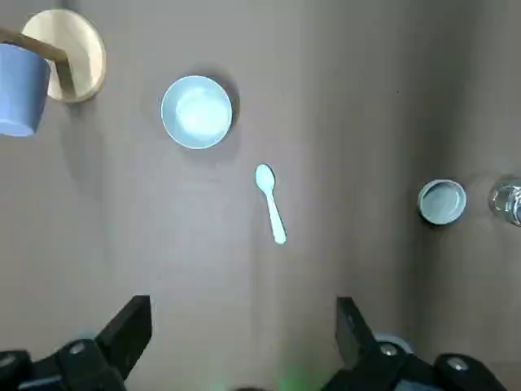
Operator: Distance, please: fingertips to the spoon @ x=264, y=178.
1) 44.3 centimeters
2) 26.2 centimeters
Robot: 1
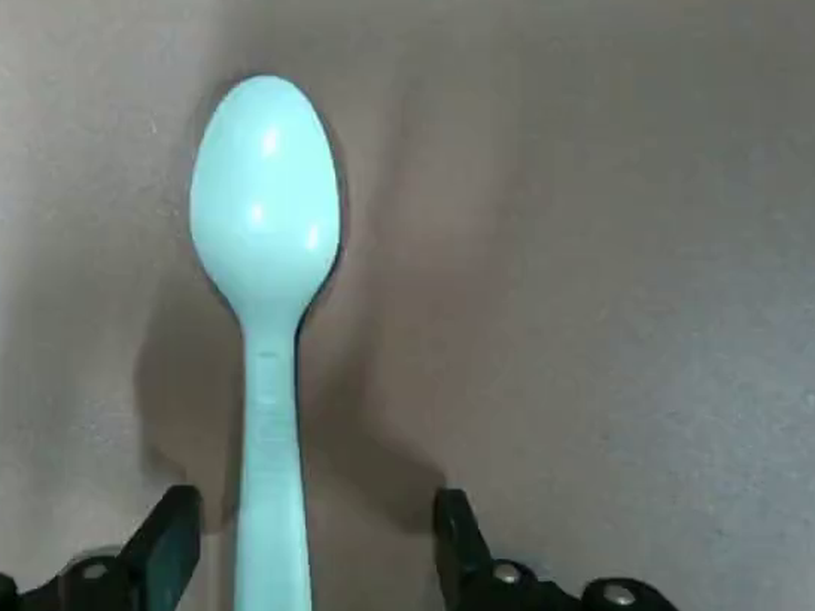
Operator: Distance, please: fingertips to the spoon.
1) 8.3 centimeters
2) 13.2 centimeters
3) 21.1 centimeters
Robot: 1
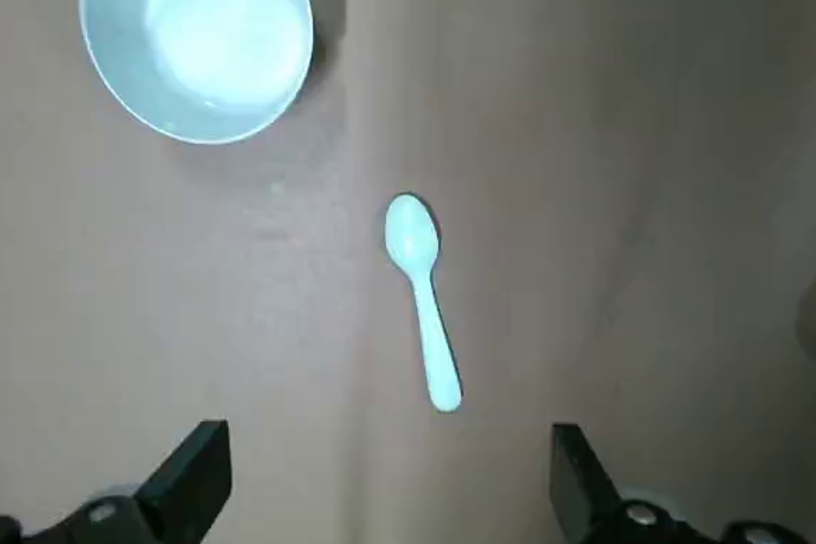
Operator: Distance, please: fingertips to the spoon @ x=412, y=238.
1) 9.4 centimeters
2) 20.2 centimeters
3) 4.3 centimeters
4) 43.7 centimeters
Robot: 2
